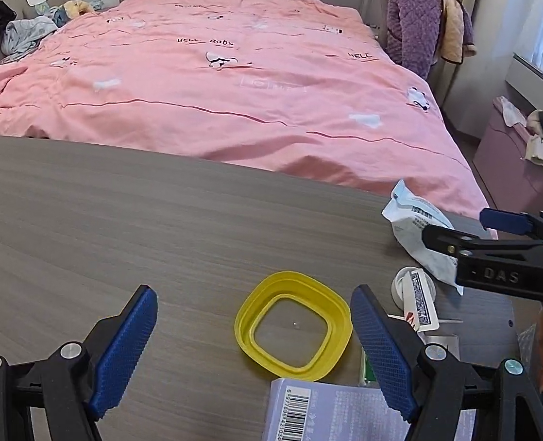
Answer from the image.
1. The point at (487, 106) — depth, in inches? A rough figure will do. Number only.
60
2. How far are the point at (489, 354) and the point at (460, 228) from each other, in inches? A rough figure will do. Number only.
6
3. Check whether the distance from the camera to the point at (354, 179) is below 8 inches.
no
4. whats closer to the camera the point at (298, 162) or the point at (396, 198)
point at (396, 198)
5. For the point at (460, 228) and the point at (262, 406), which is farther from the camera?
point at (460, 228)
